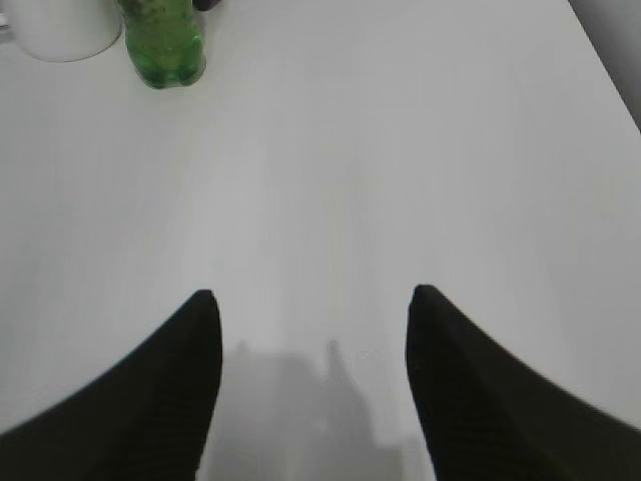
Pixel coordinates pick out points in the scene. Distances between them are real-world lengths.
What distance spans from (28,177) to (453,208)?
0.294m

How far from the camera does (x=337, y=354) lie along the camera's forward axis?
281 millimetres

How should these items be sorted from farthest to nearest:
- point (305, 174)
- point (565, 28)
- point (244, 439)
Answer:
point (565, 28) → point (305, 174) → point (244, 439)

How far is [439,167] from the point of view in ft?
1.209

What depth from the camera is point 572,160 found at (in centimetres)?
38.1

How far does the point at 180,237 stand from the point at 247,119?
11.8cm

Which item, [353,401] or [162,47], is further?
[162,47]

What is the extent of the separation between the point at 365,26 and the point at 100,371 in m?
0.370

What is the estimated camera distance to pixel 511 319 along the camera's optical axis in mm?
301

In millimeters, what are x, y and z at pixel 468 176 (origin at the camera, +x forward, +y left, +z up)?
(365, -108, 34)

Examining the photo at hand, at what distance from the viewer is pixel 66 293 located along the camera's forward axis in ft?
0.957

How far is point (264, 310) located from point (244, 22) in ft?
0.965

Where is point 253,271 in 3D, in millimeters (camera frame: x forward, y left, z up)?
(308, 43, -31)

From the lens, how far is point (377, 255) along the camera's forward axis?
0.321m

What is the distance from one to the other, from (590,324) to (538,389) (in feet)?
0.864

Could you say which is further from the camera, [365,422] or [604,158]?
[604,158]

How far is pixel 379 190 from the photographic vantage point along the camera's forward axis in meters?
0.352

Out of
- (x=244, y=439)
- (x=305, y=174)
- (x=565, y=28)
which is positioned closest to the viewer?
(x=244, y=439)

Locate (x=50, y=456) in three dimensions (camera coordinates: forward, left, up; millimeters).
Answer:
(62, 34, -29)

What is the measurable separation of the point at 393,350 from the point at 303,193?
125 millimetres

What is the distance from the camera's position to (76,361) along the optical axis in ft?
0.883

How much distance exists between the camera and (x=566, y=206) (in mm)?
354

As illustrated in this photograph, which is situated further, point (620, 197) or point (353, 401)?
point (620, 197)
